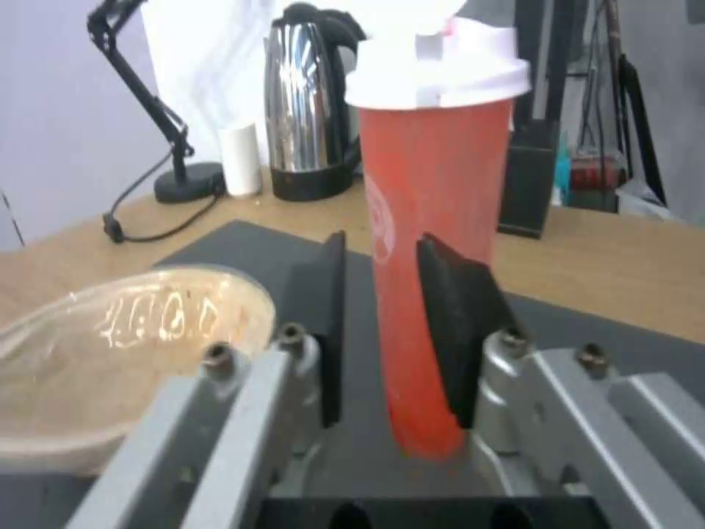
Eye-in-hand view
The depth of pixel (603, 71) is 2239 mm.
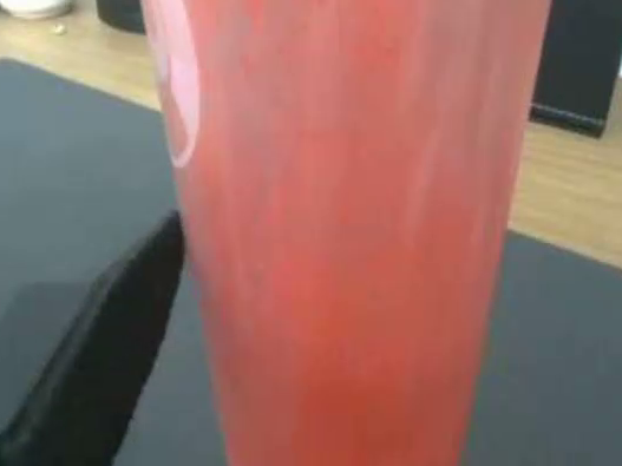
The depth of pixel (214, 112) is 87 mm.
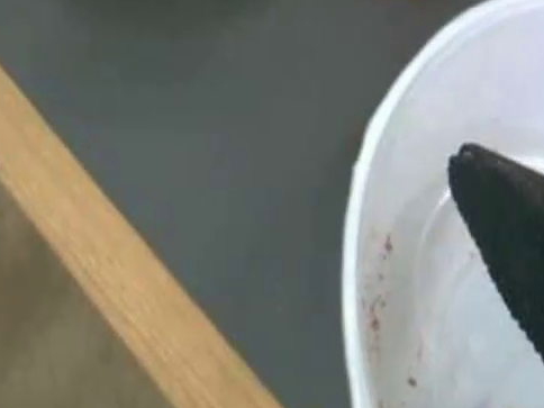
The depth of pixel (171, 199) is 315 mm.
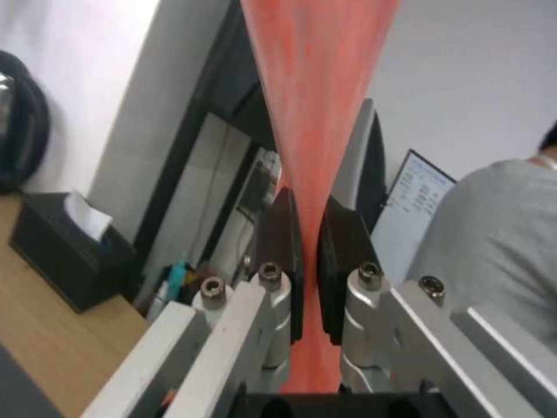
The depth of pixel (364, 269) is 88 mm.
